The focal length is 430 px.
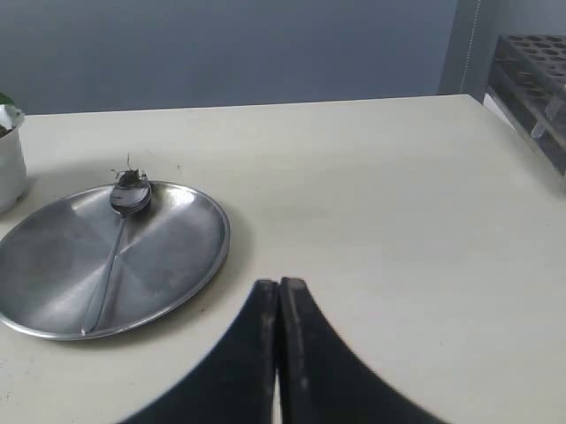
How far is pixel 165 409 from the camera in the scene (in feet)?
0.203

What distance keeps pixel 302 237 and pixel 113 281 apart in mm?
171

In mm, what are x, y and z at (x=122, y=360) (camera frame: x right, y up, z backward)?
(-113, -118, -311)

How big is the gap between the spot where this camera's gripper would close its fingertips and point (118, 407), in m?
0.221

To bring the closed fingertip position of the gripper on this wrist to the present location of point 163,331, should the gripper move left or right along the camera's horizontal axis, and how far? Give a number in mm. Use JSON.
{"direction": "left", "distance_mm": 89}

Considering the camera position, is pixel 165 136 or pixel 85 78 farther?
pixel 85 78

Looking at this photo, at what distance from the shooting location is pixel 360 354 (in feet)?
1.022

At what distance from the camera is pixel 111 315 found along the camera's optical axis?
33.6 centimetres

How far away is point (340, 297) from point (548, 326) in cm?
15.5

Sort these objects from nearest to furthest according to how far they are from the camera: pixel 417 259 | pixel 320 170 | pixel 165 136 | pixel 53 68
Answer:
pixel 417 259 < pixel 320 170 < pixel 165 136 < pixel 53 68

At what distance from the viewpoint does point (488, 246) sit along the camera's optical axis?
0.402 m

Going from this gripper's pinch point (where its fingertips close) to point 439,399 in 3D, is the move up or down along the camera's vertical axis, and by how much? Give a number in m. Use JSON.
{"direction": "down", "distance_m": 0.101}

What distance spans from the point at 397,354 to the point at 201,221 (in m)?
0.215

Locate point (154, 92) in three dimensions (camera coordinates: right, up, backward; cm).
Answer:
(-25.6, 20.5, -87.8)

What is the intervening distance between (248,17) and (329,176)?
0.464 meters

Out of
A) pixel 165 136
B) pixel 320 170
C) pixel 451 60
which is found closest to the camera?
pixel 320 170

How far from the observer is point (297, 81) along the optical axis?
912 mm

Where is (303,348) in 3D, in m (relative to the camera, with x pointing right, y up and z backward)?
(0.004, -0.029, -0.081)

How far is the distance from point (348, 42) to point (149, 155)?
51.8cm

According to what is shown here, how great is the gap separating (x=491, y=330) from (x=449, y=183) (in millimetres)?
201

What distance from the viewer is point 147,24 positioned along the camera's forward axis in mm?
807

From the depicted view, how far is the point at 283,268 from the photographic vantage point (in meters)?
0.383

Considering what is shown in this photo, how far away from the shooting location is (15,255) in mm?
377

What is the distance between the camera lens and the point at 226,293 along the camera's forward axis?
360 millimetres

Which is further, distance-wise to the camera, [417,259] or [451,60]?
[451,60]

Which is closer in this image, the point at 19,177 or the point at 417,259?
the point at 417,259

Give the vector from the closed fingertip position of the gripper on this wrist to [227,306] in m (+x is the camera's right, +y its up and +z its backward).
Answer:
(-0.043, -0.058, -0.229)
